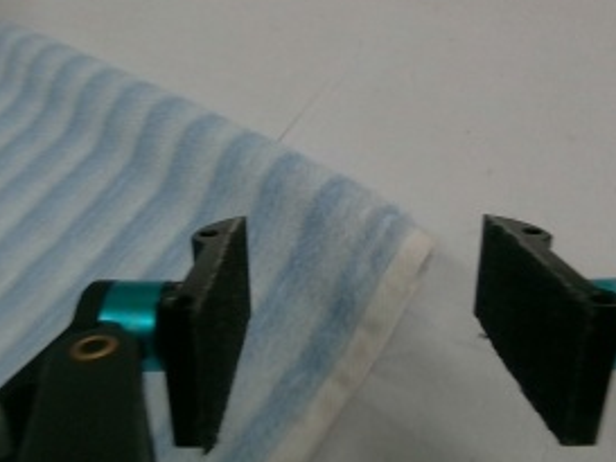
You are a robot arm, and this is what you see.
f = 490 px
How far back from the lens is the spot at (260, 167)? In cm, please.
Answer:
16.2 cm
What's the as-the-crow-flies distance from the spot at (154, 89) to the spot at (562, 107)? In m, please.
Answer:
0.146 m
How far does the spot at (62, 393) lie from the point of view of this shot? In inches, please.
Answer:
2.3 in
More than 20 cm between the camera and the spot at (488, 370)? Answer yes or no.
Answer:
No
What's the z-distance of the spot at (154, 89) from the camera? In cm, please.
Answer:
18.3 cm
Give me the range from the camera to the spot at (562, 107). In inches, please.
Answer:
6.6 in
